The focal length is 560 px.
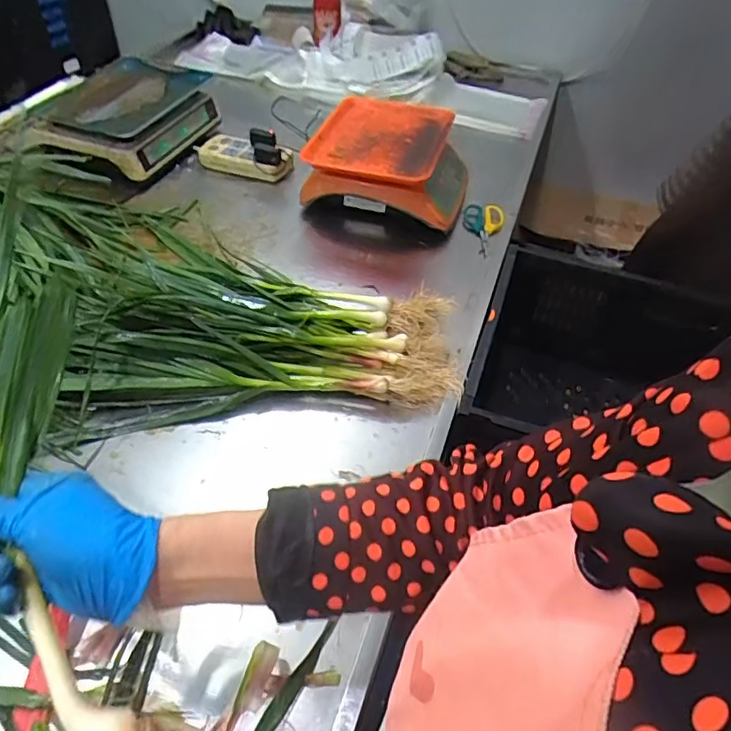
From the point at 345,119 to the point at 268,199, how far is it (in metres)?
0.220

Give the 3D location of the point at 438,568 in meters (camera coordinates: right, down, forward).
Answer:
(0.046, 0.129, 0.354)

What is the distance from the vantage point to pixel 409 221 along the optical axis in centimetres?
100.5

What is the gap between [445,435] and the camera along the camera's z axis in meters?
0.709

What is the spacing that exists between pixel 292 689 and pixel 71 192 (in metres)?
0.933

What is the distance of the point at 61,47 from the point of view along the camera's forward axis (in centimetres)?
180.5

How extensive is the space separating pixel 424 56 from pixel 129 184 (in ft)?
2.506

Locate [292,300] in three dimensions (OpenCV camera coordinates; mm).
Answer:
(-105, -95, 807)

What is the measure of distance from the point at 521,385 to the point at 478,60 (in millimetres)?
912

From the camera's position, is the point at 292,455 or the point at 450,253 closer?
the point at 292,455

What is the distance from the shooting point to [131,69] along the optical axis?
1.230m

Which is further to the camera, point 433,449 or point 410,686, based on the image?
point 433,449

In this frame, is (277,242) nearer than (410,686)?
No

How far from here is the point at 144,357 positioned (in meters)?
0.717

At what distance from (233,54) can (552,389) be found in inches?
48.88

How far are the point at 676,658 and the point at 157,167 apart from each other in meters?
1.165

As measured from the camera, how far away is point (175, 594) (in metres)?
0.335

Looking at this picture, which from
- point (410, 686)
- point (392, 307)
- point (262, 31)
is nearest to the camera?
point (410, 686)

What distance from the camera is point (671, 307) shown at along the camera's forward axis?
0.929 meters

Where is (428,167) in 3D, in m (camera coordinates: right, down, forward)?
(0.120, -0.379, 1.068)

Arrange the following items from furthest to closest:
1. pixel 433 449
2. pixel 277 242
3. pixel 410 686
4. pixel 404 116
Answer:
pixel 404 116, pixel 277 242, pixel 433 449, pixel 410 686

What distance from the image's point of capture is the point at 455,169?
3.437 feet

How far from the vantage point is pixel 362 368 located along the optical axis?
760 millimetres
